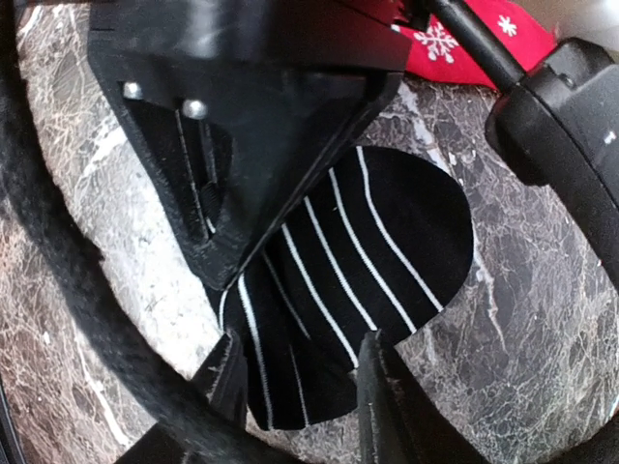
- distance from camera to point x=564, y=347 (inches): 4.8
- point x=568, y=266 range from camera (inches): 4.9
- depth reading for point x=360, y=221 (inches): 4.7
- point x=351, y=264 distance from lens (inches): 4.7
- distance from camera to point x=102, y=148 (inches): 4.7
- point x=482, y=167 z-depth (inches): 4.9
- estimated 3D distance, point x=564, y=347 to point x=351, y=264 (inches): 4.8
